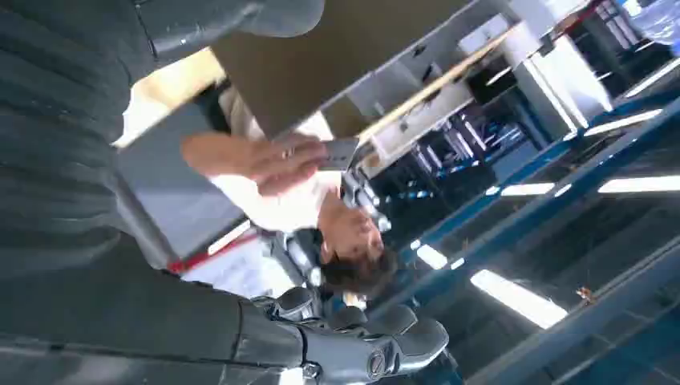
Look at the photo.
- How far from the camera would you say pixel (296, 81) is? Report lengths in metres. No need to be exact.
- 0.37 m
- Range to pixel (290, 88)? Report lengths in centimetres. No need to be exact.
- 38 cm
